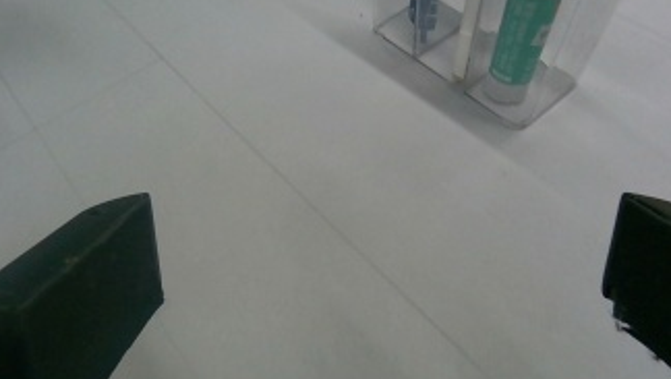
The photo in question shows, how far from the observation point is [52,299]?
61 mm

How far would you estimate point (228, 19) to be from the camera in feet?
1.084

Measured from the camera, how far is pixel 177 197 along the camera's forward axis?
0.817ft

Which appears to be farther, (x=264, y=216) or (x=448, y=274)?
(x=264, y=216)

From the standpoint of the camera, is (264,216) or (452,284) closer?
(452,284)

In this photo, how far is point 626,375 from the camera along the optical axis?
0.601 ft

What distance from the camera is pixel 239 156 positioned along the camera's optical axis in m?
0.261

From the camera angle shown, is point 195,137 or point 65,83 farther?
point 65,83

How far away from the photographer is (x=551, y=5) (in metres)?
0.190

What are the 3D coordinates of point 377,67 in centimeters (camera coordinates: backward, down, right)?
(-29.3, -8.0, 2.8)

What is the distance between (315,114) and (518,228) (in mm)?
132

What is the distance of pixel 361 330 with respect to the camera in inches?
7.96

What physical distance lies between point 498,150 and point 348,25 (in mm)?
141

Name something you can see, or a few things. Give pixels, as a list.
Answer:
- clear holder (479,27)

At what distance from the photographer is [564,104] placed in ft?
0.865

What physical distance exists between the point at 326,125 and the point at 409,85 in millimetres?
60

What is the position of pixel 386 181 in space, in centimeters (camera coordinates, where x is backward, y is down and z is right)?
(-24.4, -0.5, 2.8)

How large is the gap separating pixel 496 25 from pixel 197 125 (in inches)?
7.03
